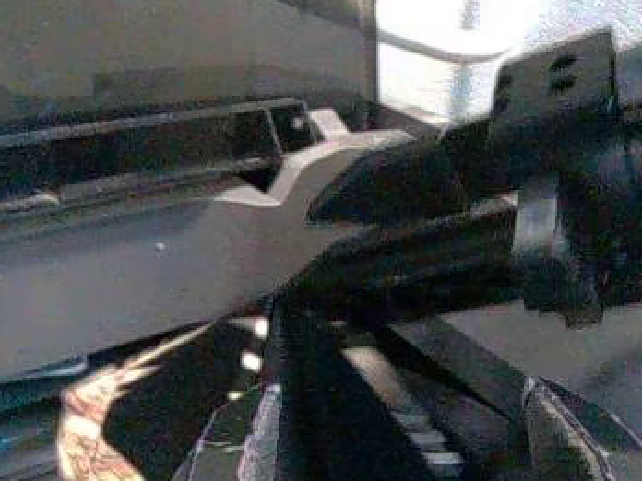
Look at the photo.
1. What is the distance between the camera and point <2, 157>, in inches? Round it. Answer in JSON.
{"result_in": 11}
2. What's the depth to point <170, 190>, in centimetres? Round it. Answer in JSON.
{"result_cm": 32}
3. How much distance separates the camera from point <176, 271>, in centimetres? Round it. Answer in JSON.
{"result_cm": 32}
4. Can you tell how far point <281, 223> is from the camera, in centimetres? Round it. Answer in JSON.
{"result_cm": 33}
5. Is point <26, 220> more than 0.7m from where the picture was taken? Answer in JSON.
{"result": false}
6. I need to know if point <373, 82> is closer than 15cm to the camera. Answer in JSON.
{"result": false}
